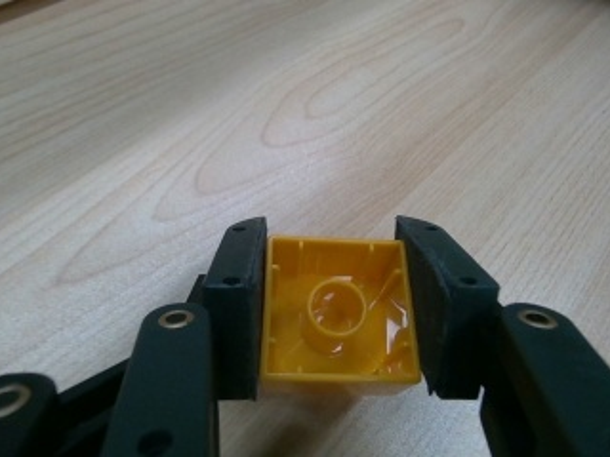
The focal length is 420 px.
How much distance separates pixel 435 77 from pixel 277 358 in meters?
0.145

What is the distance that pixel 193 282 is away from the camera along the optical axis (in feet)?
0.377

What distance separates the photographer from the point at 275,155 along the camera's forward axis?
141 millimetres

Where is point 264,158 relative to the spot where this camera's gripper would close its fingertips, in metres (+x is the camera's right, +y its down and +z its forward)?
(-0.019, -0.031, 0.026)

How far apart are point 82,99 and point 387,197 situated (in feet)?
0.362

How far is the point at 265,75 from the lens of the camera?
0.160 metres

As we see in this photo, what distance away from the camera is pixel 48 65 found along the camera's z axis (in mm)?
145

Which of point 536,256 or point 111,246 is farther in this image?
point 536,256

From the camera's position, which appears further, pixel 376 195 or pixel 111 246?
pixel 376 195

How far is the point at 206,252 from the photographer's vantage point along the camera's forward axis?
120 mm

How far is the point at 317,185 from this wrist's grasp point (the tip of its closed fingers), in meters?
0.033

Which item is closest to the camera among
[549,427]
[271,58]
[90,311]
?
[549,427]

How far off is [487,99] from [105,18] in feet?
0.520

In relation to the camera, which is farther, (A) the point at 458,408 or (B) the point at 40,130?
(B) the point at 40,130

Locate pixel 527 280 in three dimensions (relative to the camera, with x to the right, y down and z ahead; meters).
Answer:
(0.070, 0.017, 0.133)

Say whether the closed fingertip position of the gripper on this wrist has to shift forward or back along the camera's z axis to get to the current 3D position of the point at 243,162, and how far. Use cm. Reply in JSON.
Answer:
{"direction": "forward", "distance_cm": 2.4}

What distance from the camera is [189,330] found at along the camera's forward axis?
6.5 centimetres

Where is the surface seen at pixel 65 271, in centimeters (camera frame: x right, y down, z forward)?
(-6.6, 1.2, 11.0)

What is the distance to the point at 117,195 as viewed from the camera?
0.124 meters

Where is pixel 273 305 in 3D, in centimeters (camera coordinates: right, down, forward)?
(-0.6, 1.5, 8.1)

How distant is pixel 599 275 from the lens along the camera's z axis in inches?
5.45

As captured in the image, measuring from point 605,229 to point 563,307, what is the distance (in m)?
0.040

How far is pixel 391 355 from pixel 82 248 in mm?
89

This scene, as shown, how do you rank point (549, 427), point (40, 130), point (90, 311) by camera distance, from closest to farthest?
point (549, 427) < point (90, 311) < point (40, 130)

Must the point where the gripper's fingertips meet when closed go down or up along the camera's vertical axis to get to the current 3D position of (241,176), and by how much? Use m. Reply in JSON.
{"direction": "up", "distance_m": 0.025}

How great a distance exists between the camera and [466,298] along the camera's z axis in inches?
2.75

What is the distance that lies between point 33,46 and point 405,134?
0.142m
